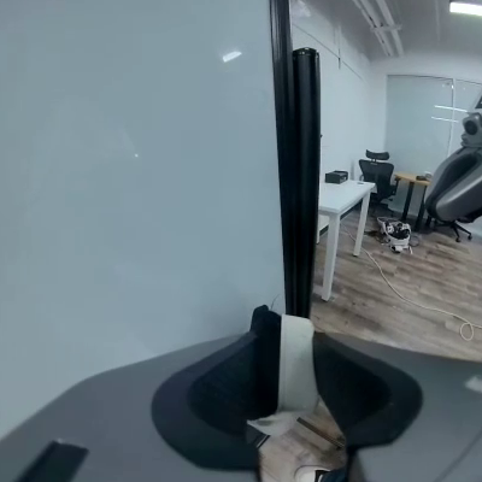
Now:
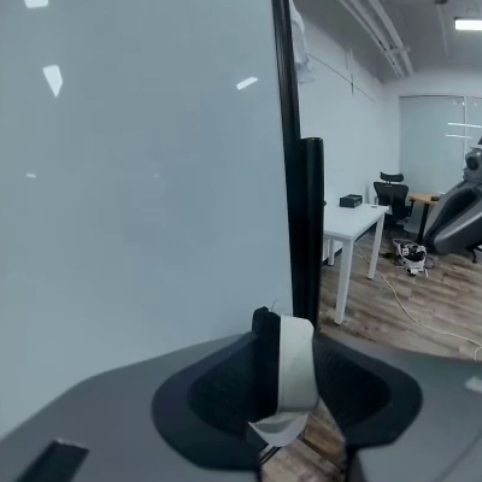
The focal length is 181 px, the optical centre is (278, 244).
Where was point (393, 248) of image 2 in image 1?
[378, 226]
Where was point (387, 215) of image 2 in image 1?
[372, 192]
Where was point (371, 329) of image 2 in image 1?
[358, 305]
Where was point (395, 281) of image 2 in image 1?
[381, 258]
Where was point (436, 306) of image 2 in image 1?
[422, 282]
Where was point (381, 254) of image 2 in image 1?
[366, 232]
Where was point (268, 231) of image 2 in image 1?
[252, 152]
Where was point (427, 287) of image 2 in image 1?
[411, 264]
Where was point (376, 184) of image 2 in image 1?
[361, 162]
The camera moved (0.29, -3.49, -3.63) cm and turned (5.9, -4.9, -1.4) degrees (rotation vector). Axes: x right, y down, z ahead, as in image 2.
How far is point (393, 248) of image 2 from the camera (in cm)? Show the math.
Match in image 1: (378, 226)
Lens distortion: too large to triangulate
Depth by eye ≈ 229.8 cm
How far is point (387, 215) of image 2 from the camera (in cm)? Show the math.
Match in image 1: (372, 192)
Lens distortion: too large to triangulate
Depth by eye ≈ 264.2 cm
